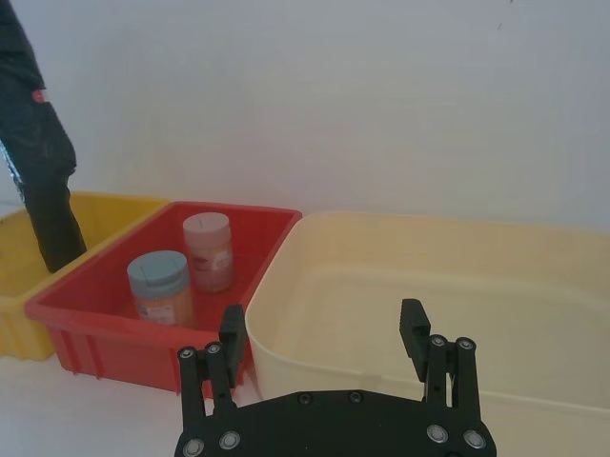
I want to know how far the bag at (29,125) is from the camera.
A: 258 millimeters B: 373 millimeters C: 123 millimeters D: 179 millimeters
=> B
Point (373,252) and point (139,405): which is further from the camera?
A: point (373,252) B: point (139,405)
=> A
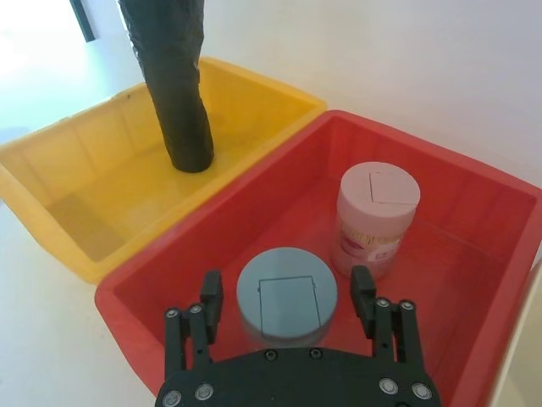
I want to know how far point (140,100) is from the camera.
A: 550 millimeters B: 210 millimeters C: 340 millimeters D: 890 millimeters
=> C
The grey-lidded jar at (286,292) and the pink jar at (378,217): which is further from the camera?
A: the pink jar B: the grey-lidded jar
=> A
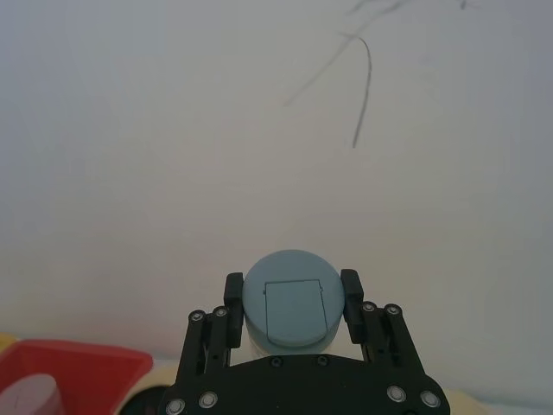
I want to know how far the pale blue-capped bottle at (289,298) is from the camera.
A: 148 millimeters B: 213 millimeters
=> A
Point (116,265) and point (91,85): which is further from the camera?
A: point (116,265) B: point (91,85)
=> A
